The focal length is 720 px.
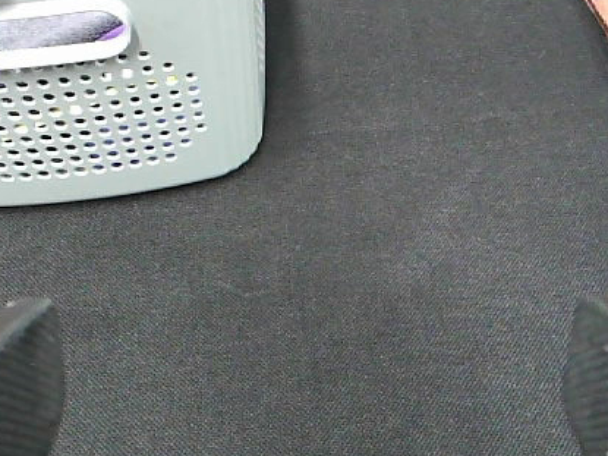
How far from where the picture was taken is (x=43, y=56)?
32.5 cm

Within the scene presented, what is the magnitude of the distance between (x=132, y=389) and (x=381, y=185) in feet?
0.581

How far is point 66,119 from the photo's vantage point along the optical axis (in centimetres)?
36.4

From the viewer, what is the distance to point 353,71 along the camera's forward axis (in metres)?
0.485

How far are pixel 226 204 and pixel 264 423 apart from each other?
12.9 cm

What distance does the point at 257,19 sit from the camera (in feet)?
1.287

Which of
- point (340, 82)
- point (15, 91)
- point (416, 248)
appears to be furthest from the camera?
point (340, 82)

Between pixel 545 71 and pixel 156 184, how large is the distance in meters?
0.269

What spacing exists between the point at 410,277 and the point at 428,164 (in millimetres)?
80

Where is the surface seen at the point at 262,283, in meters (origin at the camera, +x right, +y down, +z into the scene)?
(-0.022, 0.030, 0.395)

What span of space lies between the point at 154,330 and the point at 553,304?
0.683ft

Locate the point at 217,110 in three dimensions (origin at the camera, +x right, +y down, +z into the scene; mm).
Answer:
(-46, -62, 382)

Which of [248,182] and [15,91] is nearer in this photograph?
[15,91]

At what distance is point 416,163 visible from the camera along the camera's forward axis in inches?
17.27

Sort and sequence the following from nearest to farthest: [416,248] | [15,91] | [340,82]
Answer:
[15,91], [416,248], [340,82]

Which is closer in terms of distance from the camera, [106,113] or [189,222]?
[106,113]

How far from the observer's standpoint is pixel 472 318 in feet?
1.250

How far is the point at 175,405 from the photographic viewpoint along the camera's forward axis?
36.1 centimetres

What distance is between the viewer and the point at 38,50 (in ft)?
1.069

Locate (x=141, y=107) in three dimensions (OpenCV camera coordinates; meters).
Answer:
(-0.083, -0.061, 0.365)

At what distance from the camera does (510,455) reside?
0.343 meters

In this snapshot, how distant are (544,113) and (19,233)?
329 mm

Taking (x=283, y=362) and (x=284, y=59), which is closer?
(x=283, y=362)
